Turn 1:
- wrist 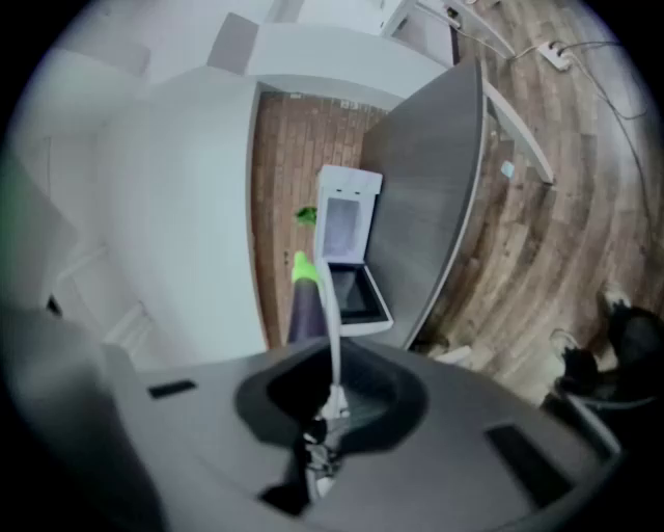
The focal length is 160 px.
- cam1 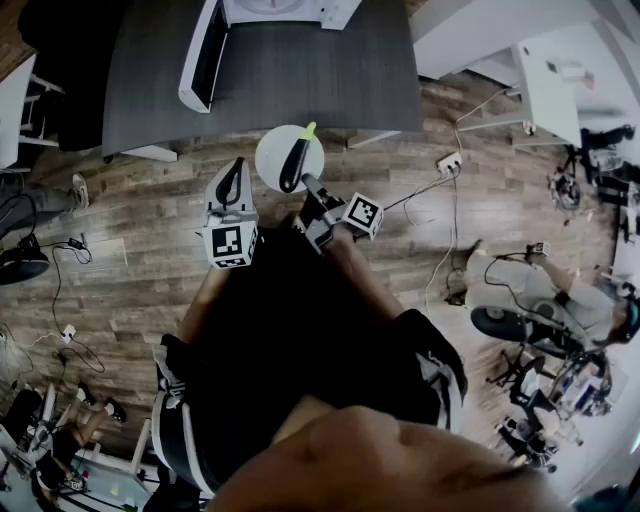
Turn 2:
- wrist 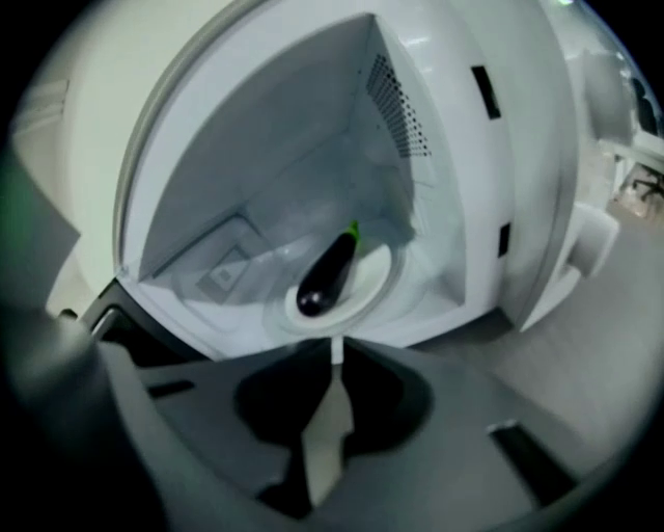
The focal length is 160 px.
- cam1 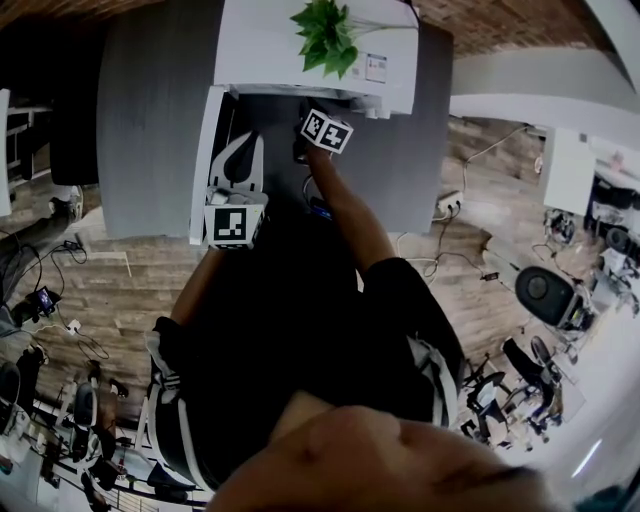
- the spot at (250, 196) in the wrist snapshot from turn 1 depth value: 83.9cm
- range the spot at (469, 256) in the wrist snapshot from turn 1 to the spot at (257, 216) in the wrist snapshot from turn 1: 144.6cm
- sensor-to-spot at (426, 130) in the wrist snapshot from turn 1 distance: 31.4cm
